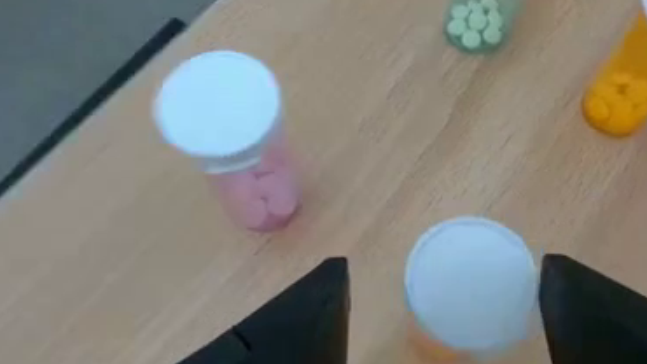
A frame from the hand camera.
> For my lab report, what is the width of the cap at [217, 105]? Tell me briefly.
The true width of the cap at [217, 105] is 2.5 centimetres.
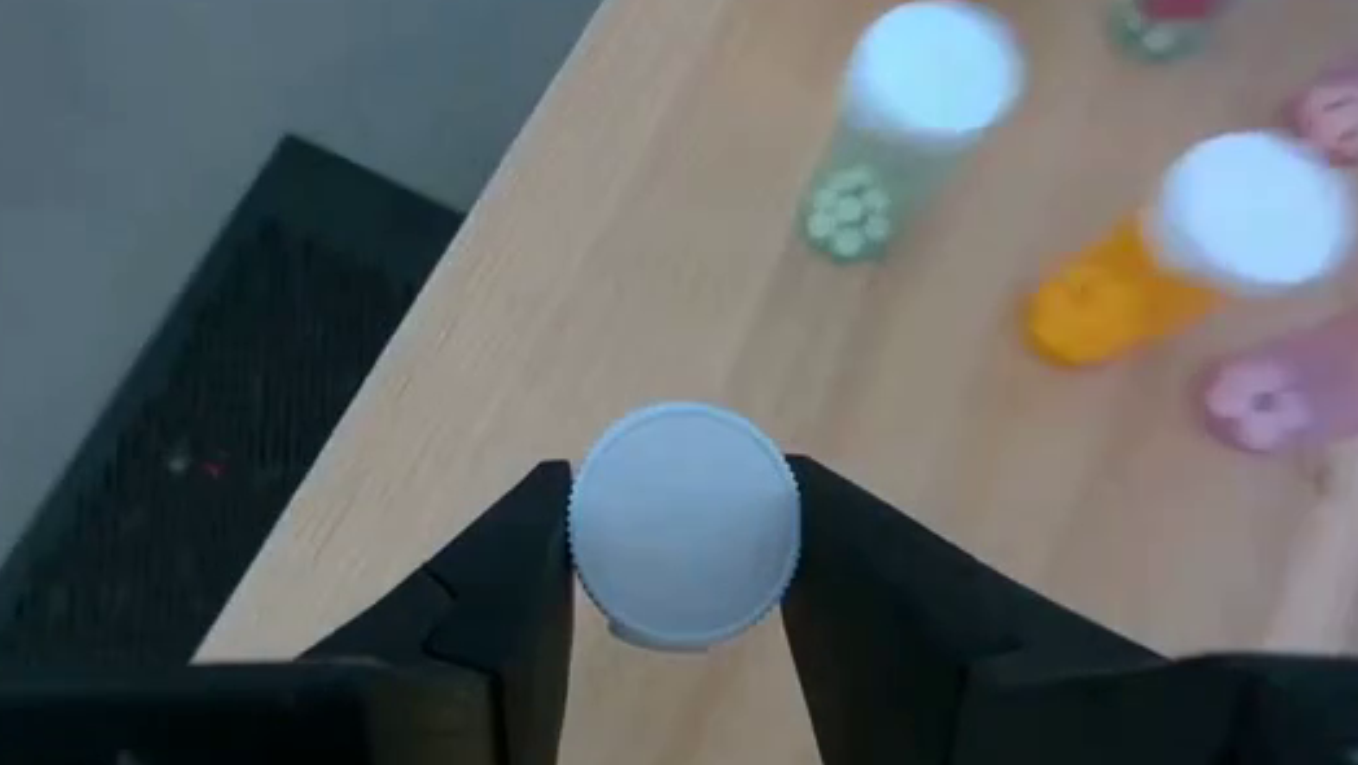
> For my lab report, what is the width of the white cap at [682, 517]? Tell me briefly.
The true width of the white cap at [682, 517] is 2.5 centimetres.
